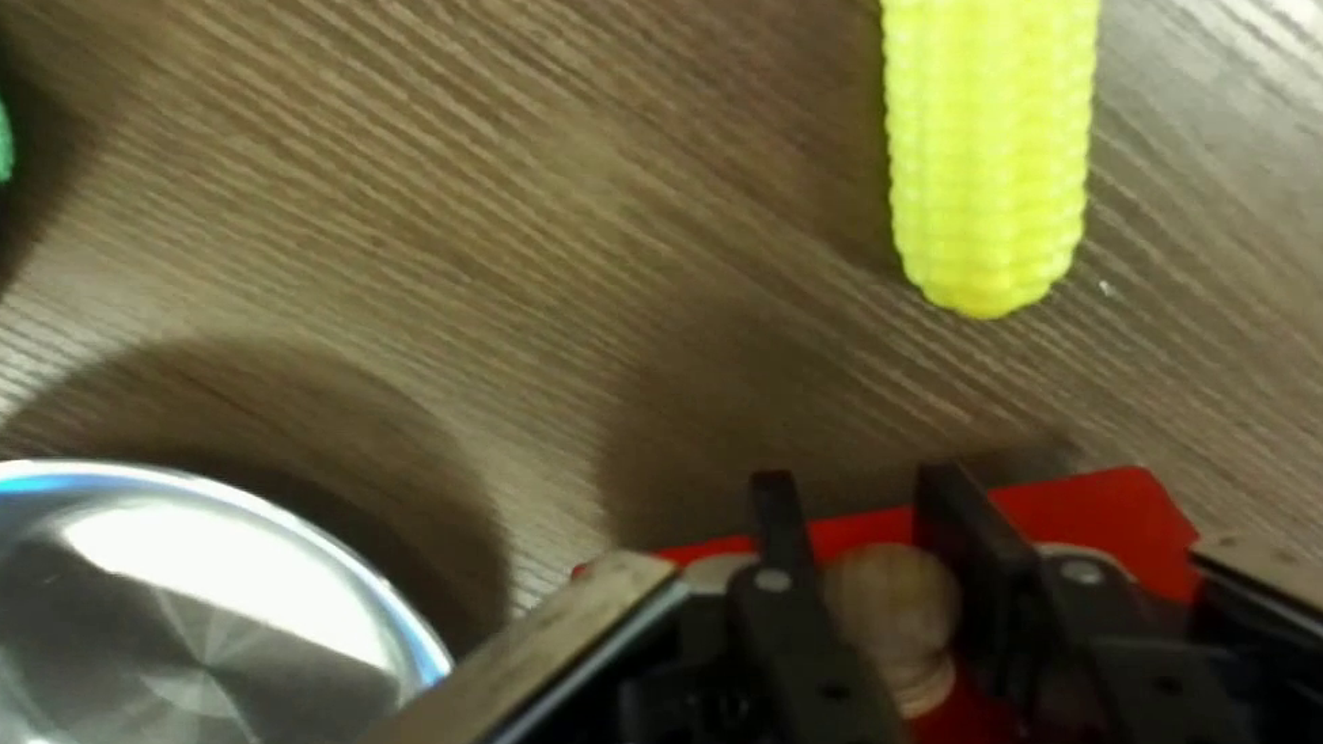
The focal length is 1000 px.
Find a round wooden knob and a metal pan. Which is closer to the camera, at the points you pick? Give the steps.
Round wooden knob: pixel (889, 587), depth ≈ 14.8 cm
Metal pan: pixel (122, 641), depth ≈ 23.2 cm
Compare the depths: 14.8 < 23.2
Closer to the camera: round wooden knob
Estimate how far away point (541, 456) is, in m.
0.214
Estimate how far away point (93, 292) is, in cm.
19.8
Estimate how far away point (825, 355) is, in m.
0.201
